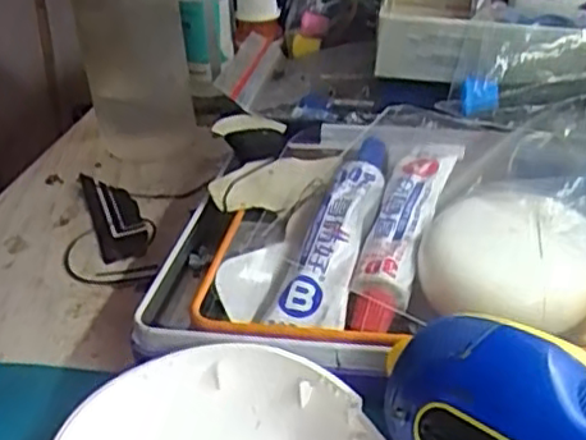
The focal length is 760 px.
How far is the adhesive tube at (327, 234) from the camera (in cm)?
21.6
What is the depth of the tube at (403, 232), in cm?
21.5
